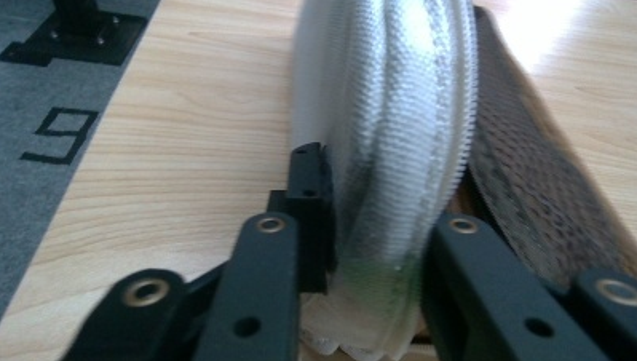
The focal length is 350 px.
**More than 200 mm between the camera and point [625, 265]? Return JSON.**
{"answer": false}

**What's the z-distance of point [58, 19] from the camera? [millimetres] Return JSON.**
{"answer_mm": 1319}

**How much larger is the depth of point [596, 95] than that of point [415, 214]? [millimetres] Return JSON.**
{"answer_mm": 191}

